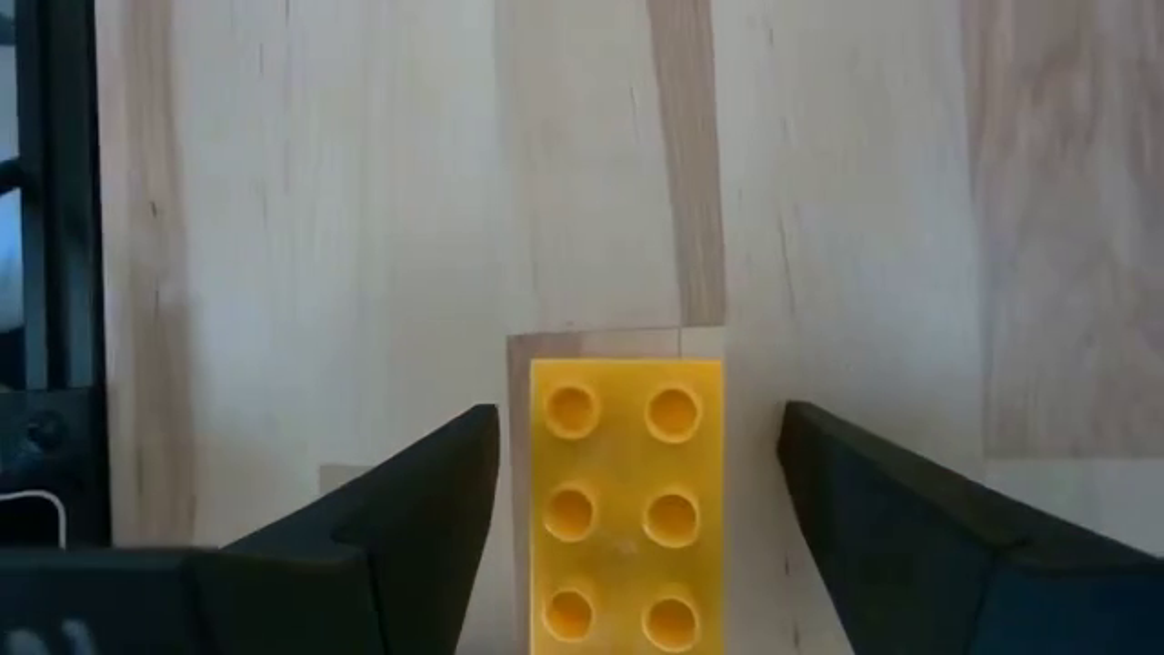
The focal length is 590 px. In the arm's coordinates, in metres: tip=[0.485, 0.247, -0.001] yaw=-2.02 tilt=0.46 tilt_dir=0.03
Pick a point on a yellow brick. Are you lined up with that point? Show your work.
Yellow brick: pixel (628, 504)
Where the gripper would land: (646, 429)
Gap right in the picture ~ 0.001 m
Gap up in the picture ~ -0.007 m
Picture right, in the arm's axes = (cos(yaw), sin(yaw)) = (cos(-2.02), sin(-2.02)) = (-0.434, -0.901)
Picture up, in the arm's axes = (-sin(yaw), cos(yaw)) = (0.901, -0.434)
Move = gap right * picture right + gap up * picture up = 0.001 * (-0.434, -0.901) + (-0.007) * (0.901, -0.434) = (-0.007, 0.002) m
New position = tip + move = (0.485, 0.247) + (-0.007, 0.002) = (0.478, 0.249) m
Distance to move = sqrt((-0.007)**2 + 0.002**2) = 0.007 m
Lined up (within 0.02 m)? 0.007 < 0.02, so yes
